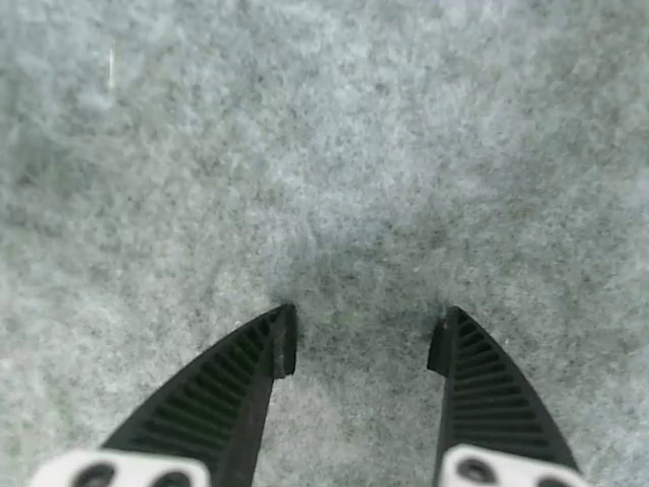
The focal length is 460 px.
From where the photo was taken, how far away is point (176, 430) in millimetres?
79

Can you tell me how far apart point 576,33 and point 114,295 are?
0.421 ft

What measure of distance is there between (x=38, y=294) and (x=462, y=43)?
118 millimetres

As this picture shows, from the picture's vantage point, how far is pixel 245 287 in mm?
117

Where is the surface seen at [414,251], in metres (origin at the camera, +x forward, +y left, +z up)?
(0.118, -0.021, -0.002)

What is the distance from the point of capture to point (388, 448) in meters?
0.132

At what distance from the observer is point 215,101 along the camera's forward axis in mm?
105

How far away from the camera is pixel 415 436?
0.432ft

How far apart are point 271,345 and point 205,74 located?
6.3 cm

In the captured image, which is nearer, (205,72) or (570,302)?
(205,72)

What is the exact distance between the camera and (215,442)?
78 millimetres

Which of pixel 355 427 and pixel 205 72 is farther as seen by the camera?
pixel 355 427

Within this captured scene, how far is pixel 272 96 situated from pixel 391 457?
4.10 inches

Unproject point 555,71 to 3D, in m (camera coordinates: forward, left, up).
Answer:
(0.110, -0.053, 0.041)

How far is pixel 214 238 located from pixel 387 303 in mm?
48

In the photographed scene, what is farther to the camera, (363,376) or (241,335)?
(363,376)

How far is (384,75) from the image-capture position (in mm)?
107

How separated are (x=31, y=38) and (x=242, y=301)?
0.075 meters

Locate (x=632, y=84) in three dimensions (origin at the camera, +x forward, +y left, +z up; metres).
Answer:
(0.112, -0.073, 0.039)

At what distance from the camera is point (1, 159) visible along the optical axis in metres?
0.104

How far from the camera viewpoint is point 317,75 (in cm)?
10.6
